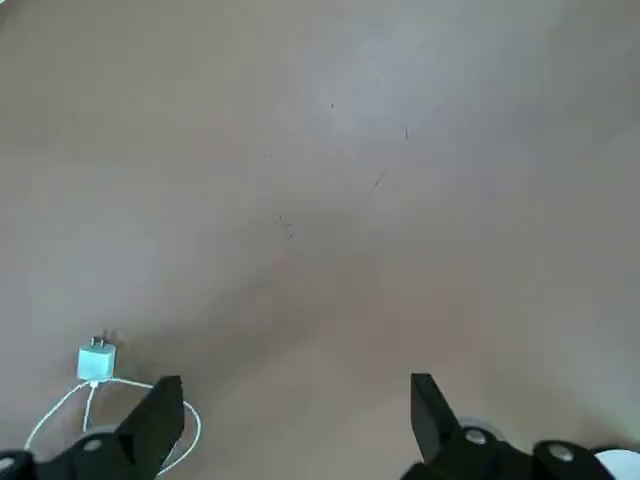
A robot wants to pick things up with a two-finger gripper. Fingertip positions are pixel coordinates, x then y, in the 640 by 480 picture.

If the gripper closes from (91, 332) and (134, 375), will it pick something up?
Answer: No

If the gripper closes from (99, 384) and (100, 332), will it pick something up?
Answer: Yes

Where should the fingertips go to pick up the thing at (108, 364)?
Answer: [[73, 348], [130, 367]]

